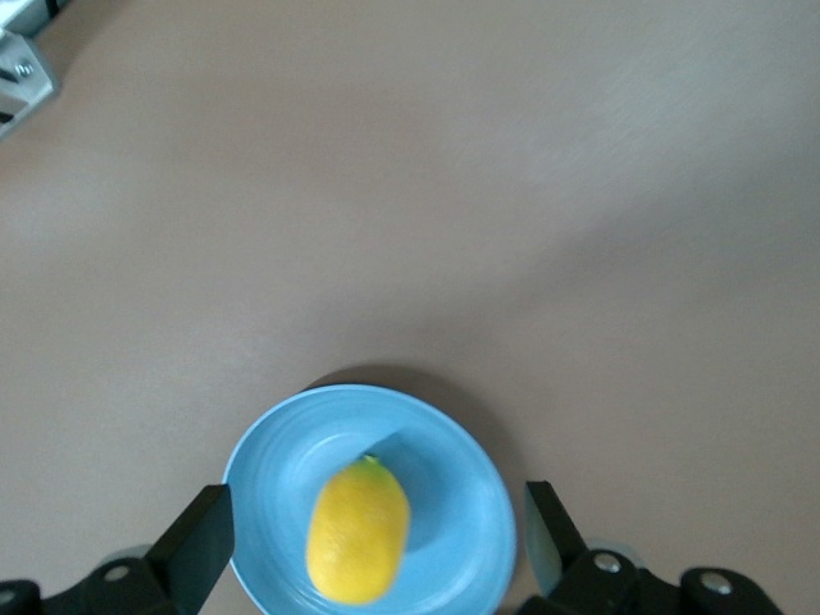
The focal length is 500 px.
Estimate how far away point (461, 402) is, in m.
0.321
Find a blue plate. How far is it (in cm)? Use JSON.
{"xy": [459, 557], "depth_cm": 32.4}
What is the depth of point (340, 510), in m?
0.289
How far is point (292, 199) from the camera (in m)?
0.320
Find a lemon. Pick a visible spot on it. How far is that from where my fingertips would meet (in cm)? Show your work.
Where the fingertips would meet: pixel (380, 490), depth ≈ 16.4 cm
Lemon: pixel (360, 522), depth ≈ 28.5 cm
Forward = object depth − fingertip depth = 28.5 − 16.4 = 12.1 cm
Right of the fingertips ≈ -2.0 cm
Down from the fingertips ≈ 6.3 cm
Straight-line distance = √(forward² + right² + down²) = √(12.1² + (-2.0)² + 6.3²) = 13.8 cm
